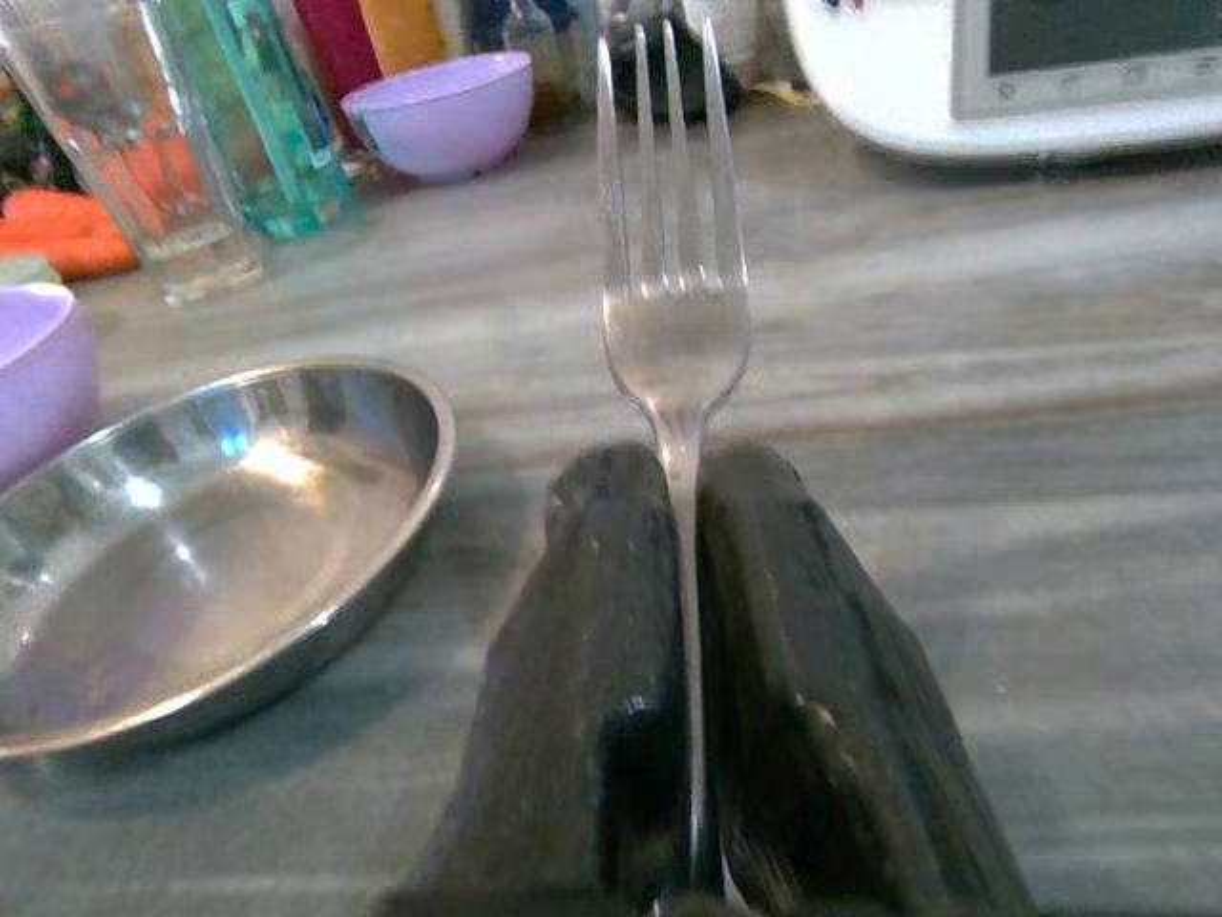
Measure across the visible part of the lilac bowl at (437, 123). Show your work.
True span ~ 11.5 cm
Edge pixels: (367, 142), (532, 99)
Span in pixels = sqrt((532 - 367)**2 + (142 - 99)**2) = 171 px
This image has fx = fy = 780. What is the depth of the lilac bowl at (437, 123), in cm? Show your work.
Distance from the camera = focal length * true span / span in pixels = 780 * 11.5 / 171 = 52.5 cm
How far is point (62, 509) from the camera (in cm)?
23.9
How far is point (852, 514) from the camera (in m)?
0.195
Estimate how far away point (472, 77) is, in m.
0.581
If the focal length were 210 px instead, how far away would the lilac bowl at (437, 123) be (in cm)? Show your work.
Distance from the camera = focal length * true span / span in pixels = 210 * 11.5 / 171 = 14.1 cm
